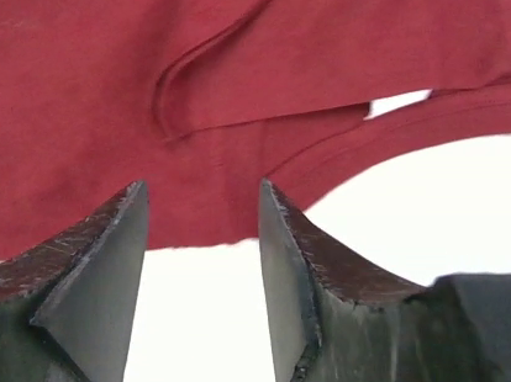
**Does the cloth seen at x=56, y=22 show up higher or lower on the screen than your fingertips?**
higher

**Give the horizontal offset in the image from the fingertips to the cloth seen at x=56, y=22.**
left 2.7 inches

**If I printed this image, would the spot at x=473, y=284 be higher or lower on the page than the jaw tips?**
lower

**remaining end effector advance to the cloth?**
approximately 3.8 inches

